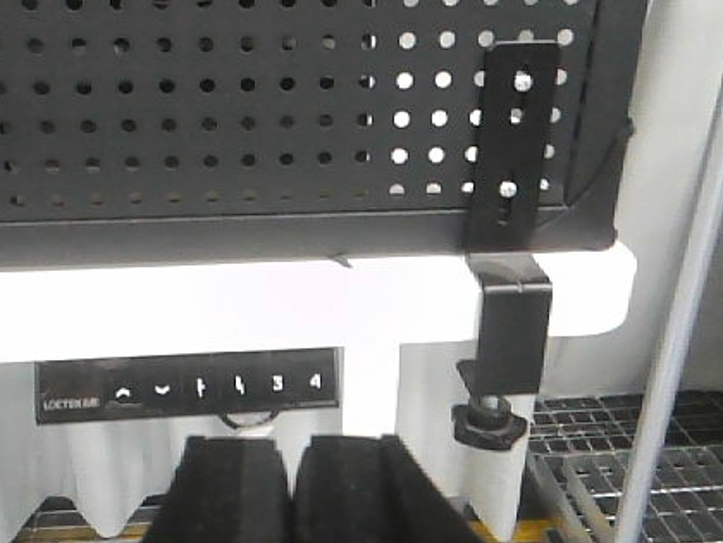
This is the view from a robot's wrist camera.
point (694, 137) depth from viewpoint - 130.0 cm
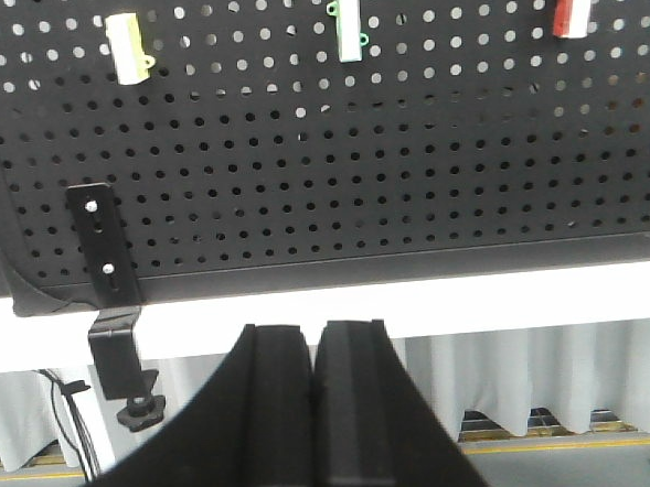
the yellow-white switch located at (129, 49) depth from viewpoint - 30.5 cm
